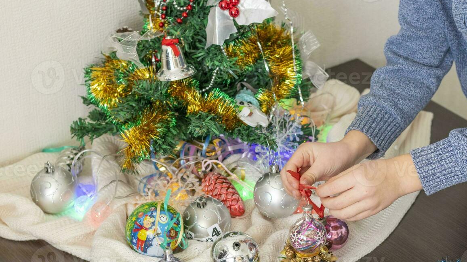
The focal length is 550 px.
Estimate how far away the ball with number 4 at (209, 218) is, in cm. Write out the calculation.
Edges: (182, 218), (230, 218)
Physical span ≈ 7.7 cm
Span in pixels = 230 − 182 = 48 px
Distance = focal length × physical span / span in pixels = 550 × 7.7 / 48 = 88.2 cm
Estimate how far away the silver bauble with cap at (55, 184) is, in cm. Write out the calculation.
Edges: (52, 162), (52, 214)
Physical span ≈ 8.7 cm
Span in pixels = 214 − 162 = 52 px
Distance = focal length × physical span / span in pixels = 550 × 8.7 / 52 = 92.0 cm
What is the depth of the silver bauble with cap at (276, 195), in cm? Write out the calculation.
Edges: (264, 173), (289, 216)
Physical span ≈ 8.3 cm
Span in pixels = √((289 − 264)² + (216 − 173)²) = 50 px
Distance = focal length × physical span / span in pixels = 550 × 8.3 / 50 = 91.3 cm
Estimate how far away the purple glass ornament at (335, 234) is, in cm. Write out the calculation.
Edges: (333, 216), (333, 249)
Physical span ≈ 5.2 cm
Span in pixels = 249 − 216 = 33 px
Distance = focal length × physical span / span in pixels = 550 × 5.2 / 33 = 86.7 cm
